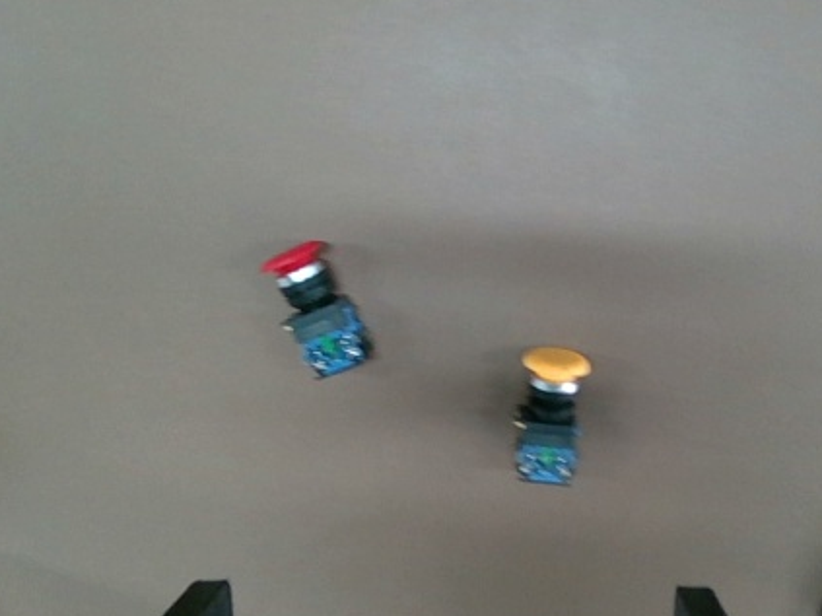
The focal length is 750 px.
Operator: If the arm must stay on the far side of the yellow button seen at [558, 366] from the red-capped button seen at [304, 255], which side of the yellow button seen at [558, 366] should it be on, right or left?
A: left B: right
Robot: B: right
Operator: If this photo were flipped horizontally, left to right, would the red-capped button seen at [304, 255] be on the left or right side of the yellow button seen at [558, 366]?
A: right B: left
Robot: A: right
